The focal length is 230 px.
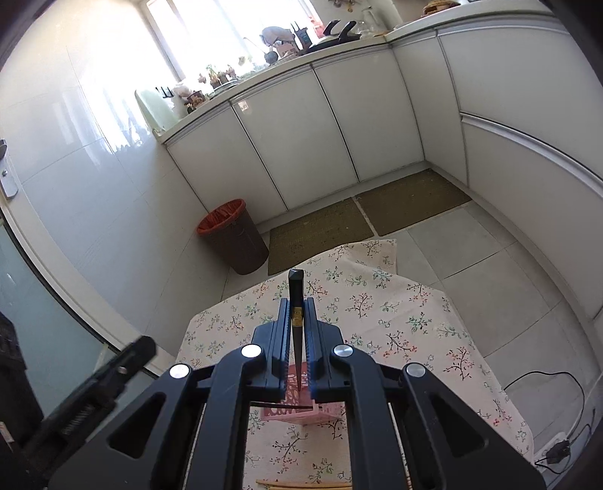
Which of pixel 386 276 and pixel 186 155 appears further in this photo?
pixel 186 155

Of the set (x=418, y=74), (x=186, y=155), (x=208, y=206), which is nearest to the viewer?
(x=418, y=74)

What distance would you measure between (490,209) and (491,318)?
0.47 m

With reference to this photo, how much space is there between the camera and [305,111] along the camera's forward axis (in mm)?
917

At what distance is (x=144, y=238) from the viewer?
0.71 metres

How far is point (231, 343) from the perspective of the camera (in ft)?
1.55

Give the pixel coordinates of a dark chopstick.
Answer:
(296, 301)

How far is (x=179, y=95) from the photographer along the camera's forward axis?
117.9 centimetres

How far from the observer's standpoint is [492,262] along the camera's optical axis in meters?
0.57

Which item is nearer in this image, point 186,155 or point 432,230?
point 432,230

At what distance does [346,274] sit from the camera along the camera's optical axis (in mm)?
480

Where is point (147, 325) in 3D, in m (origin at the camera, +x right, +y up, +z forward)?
(-0.473, -0.241, 0.593)

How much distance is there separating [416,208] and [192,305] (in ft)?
3.43

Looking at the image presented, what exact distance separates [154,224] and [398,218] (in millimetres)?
1017

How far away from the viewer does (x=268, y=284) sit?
55.4 centimetres

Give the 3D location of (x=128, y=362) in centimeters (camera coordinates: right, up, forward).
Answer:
(-11.4, -7.6, 11.1)

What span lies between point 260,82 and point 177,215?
0.70 metres

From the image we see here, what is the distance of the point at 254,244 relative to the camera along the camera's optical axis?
1072 mm
